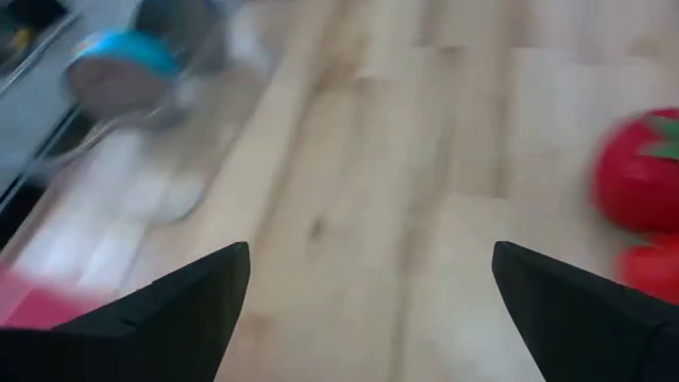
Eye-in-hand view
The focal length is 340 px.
1. Could you work out the distance between point [402, 172] and the tomato at [637, 171]? Answer in millimeters. A rough figure will do. Don't use digits.
one hundred thirty-eight millimetres
2. How much distance separates the camera from the tomato at [637, 171]? Answer in millimeters. A rough figure will do. Don't use digits.
one hundred seventy-six millimetres
3. Depth estimate for point [387, 88], please. Answer in millimeters. A rough figure will do. Don't use digits.
three hundred eight millimetres
4. What's the range from the camera to point [402, 172]? Answer in millimeters. A rough figure will do. Don't use digits.
two hundred sixty-three millimetres
5. Straight-line distance, point [466, 167] to point [539, 116]? Answer in millimeters. A rough figure will do. Don't use digits.
seventy-three millimetres
6. Find the real distance, not the image one, between point [387, 88] and point [392, 137]. Answer in millimeters. A rough figure will do. Don't use digits.
fifty-five millimetres
7. Tell me: point [177, 183] or point [466, 167], which is nearer the camera?
point [466, 167]
8. Need depth of point [539, 116] from the camera. Answer in millimeters. A rough figure will do. Don't use digits.
two hundred sixty-four millimetres
